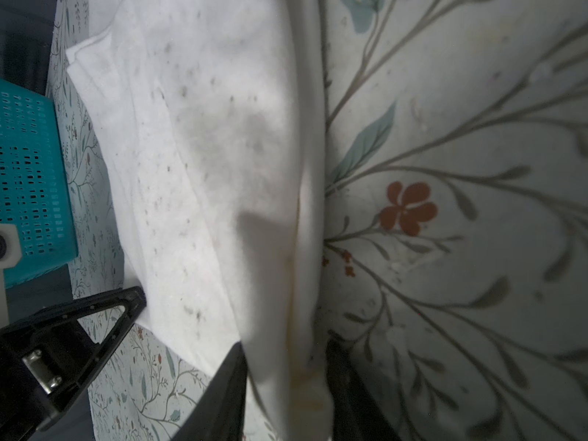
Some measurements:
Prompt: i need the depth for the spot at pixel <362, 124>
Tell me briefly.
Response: Approximately 7.9 centimetres.

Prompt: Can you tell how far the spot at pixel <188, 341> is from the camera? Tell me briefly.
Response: 13.1 centimetres, roughly.

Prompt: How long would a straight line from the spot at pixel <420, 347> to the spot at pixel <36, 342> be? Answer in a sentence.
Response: It comes to 22.7 centimetres.

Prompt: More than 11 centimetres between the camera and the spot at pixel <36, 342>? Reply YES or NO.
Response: YES.

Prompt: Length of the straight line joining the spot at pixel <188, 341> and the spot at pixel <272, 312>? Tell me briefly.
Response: 7.3 centimetres

